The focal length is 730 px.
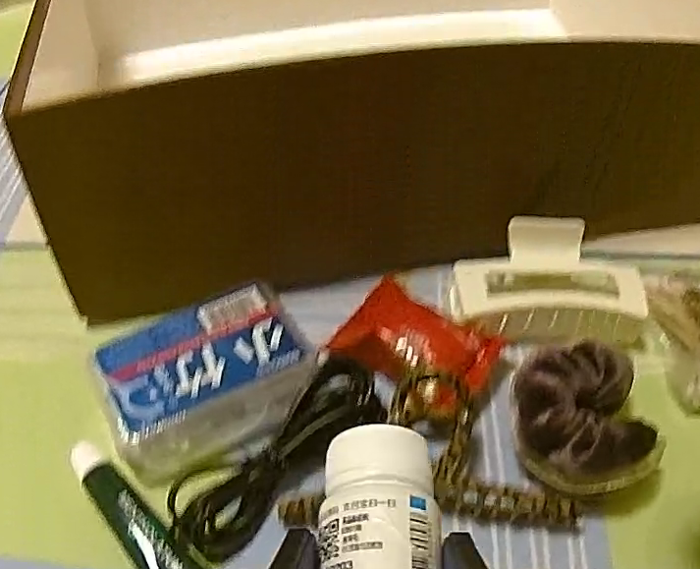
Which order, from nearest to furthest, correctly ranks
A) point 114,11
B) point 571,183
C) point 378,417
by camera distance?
1. point 378,417
2. point 571,183
3. point 114,11

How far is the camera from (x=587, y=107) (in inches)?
11.99

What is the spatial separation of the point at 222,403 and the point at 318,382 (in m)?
0.041

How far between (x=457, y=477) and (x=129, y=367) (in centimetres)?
13.7

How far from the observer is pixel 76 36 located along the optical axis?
0.392 metres

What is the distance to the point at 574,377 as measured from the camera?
0.887 feet

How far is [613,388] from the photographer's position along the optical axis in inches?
10.77

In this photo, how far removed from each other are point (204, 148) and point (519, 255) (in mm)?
152

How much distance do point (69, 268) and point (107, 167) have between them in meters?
0.057

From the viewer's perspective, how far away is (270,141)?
0.281 meters

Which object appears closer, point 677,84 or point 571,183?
point 677,84

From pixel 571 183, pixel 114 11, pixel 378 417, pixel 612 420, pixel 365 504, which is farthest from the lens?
pixel 114 11

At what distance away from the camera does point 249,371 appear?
282mm

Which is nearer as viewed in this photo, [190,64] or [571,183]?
[571,183]

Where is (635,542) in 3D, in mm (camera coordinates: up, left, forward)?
(-100, -113, 261)

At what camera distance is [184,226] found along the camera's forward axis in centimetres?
30.3

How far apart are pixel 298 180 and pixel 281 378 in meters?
0.081

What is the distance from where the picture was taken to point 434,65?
0.273 metres

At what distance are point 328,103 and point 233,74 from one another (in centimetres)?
3.9

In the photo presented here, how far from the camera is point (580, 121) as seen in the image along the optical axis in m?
0.309

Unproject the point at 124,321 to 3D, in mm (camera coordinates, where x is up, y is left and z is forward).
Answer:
(-16, 107, 336)

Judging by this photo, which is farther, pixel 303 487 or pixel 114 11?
pixel 114 11

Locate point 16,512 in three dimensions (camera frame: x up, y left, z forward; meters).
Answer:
(-0.090, 0.139, 0.270)
